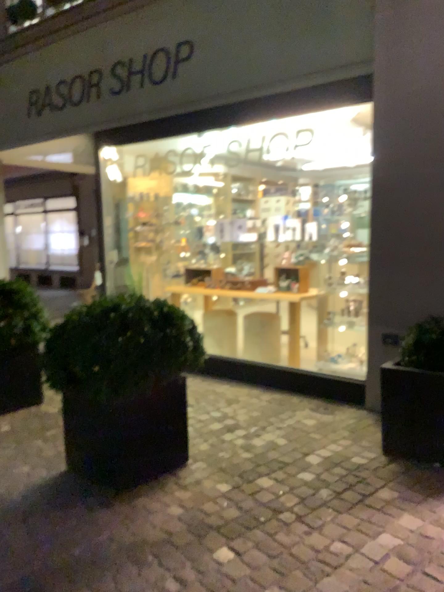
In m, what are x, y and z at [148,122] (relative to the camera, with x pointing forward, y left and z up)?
(4.73, 0.70, 1.59)

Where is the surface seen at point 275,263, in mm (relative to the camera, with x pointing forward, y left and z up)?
(4945, -540, 258)

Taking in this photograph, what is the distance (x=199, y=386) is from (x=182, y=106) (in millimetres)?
2464

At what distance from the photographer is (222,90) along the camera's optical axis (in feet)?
13.5

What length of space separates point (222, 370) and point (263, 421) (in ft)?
3.92

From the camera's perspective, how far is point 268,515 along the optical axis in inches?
88.2

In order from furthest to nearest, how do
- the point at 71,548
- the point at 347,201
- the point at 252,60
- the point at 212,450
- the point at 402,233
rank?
the point at 347,201 → the point at 252,60 → the point at 402,233 → the point at 212,450 → the point at 71,548

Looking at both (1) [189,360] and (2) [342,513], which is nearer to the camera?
(2) [342,513]

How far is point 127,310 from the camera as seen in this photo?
249cm

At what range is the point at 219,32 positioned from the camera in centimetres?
411

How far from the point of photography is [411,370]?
106 inches

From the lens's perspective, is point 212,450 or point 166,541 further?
point 212,450

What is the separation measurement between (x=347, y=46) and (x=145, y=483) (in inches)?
123

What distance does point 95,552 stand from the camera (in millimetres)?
2023

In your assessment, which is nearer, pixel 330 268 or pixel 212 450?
pixel 212 450

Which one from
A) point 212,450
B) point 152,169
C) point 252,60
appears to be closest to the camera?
point 212,450

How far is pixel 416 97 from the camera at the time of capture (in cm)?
317

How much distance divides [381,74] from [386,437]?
7.65 ft

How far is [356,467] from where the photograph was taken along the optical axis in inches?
105

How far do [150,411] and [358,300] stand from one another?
2462 millimetres

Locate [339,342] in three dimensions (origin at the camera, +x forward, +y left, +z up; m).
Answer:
(4.69, -1.12, -0.50)

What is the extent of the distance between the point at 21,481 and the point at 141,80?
3.68 m

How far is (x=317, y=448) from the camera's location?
2.92 metres
